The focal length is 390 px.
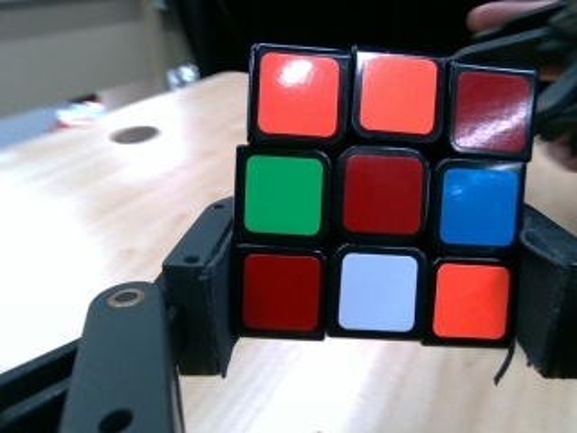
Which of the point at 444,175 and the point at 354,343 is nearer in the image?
the point at 444,175

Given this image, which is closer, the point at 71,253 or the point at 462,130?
the point at 462,130

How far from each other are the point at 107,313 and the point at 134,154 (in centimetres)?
36.2

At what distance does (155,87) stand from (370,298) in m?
1.877

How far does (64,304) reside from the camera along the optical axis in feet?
0.787

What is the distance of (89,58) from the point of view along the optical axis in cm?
155.2

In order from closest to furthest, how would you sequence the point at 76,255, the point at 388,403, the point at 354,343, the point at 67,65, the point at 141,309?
the point at 141,309, the point at 388,403, the point at 354,343, the point at 76,255, the point at 67,65

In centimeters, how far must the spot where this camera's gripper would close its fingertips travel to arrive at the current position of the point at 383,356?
11.2

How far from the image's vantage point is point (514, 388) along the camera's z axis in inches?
7.00

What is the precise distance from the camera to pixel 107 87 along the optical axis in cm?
164.9

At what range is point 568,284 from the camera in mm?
67

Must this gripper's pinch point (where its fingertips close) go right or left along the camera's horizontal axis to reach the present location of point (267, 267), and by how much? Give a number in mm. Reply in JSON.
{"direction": "left", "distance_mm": 25}

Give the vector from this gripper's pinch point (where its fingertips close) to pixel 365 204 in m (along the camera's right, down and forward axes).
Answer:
(-0.004, -0.009, -0.028)

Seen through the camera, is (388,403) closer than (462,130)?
No

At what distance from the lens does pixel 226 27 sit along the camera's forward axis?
1.343 meters

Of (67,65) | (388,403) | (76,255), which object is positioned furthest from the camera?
(67,65)

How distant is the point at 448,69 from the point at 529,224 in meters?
0.040

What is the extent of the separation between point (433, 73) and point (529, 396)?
0.558ft

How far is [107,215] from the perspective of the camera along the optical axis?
315mm

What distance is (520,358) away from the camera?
0.624 feet

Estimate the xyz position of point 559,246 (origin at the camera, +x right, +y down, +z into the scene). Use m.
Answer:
(0.055, 0.006, 0.074)

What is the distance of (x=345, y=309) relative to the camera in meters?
0.084

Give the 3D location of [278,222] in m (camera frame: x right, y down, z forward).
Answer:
(-0.002, 0.001, 0.085)

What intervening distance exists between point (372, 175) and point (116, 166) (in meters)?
0.351

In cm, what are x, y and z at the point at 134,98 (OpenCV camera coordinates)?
(-67.1, -51.9, 177.1)

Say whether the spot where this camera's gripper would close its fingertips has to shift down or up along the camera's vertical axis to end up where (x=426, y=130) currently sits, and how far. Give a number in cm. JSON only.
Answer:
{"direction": "up", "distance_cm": 2.5}

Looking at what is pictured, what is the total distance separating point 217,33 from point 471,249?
143.7 cm
